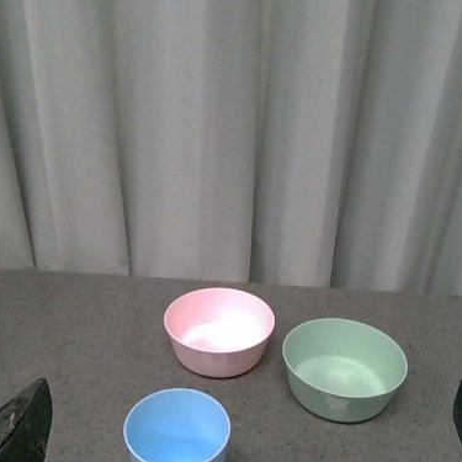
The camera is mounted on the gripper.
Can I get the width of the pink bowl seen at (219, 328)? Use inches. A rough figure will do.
It's about 4 in across.
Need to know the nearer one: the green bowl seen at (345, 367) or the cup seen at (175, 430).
The cup, by the look of it.
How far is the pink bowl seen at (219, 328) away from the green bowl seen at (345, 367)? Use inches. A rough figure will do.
Approximately 6 in.
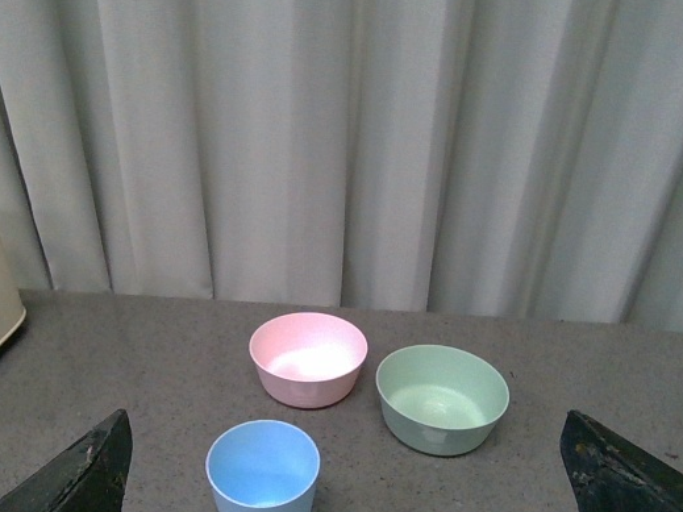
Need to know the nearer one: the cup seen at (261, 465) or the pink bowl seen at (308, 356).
The cup, by the look of it.
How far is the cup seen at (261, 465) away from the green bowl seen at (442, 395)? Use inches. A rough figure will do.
Approximately 9 in.
